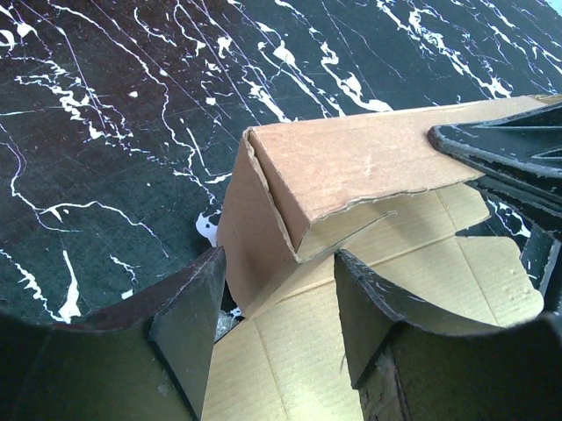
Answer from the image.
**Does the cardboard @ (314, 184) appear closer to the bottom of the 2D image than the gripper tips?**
no

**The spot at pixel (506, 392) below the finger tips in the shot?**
yes

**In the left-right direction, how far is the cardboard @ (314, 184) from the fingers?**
right by 1.3 cm

